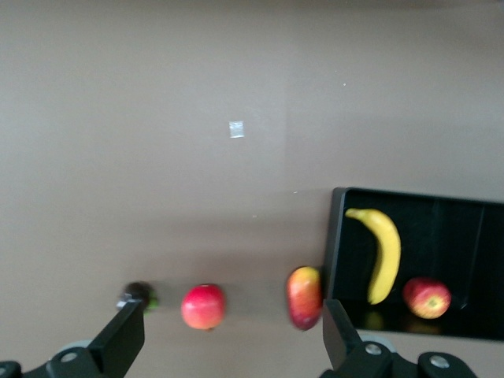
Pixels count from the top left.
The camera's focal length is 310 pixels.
Query: In a left-right mirrored copy of this photo, which side shows the box at [334, 235], left or right?
Result: left
Query: Rotating the image by a full turn, which half holds the box at [334, 235], right or left?
Result: right
